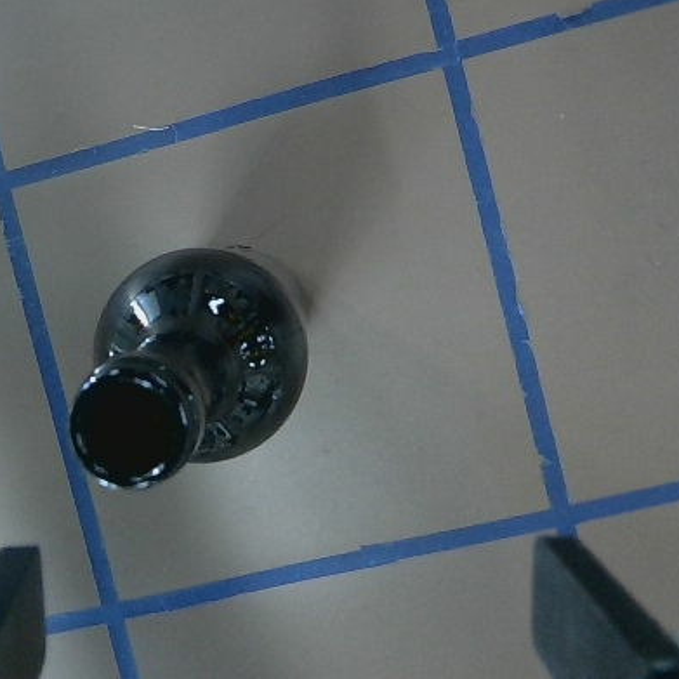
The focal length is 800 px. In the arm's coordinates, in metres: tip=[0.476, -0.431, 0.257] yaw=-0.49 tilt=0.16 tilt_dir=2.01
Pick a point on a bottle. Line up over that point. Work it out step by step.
Bottle: at (181, 315)
Where the gripper would land: (314, 376)
Offset right in the image ≈ -0.038 m
Offset up in the image ≈ 0.043 m
Image right, in the arm's axes = (cos(yaw), sin(yaw)) = (cos(-0.49), sin(-0.49)) = (0.882, -0.471)
Image up, in the arm's axes = (-sin(yaw), cos(yaw)) = (0.471, 0.882)
Move = offset right × image right + offset up × image up = -0.038 × (0.882, -0.471) + 0.043 × (0.471, 0.882) = (-0.013, 0.056) m
New position = tip + move = (0.476, -0.431) + (-0.013, 0.056) = (0.463, -0.375) m
Length of the move = √((-0.013)² + 0.056²) = 0.057 m
Lined up to begin with (within 0.02 m)? 0.057 ≥ 0.02, so no
